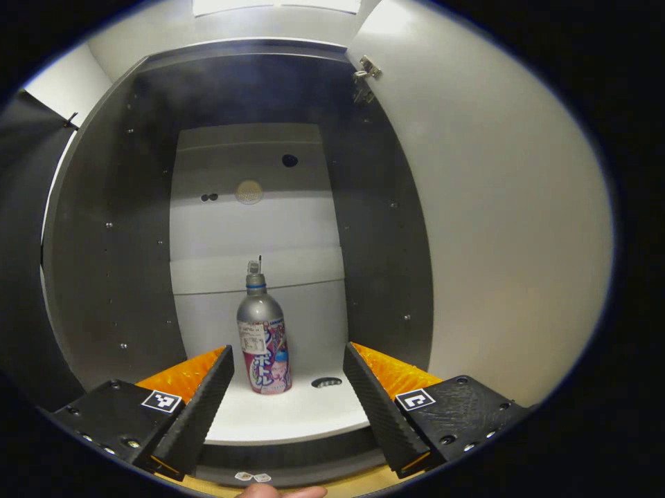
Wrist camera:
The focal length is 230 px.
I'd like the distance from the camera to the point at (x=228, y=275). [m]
0.344

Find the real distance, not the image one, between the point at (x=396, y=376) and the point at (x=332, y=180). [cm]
40.4

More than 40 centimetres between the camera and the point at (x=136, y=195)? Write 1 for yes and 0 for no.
0

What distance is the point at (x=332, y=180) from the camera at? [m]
0.427

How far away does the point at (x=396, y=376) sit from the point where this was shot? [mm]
98

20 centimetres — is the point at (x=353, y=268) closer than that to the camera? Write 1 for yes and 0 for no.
0

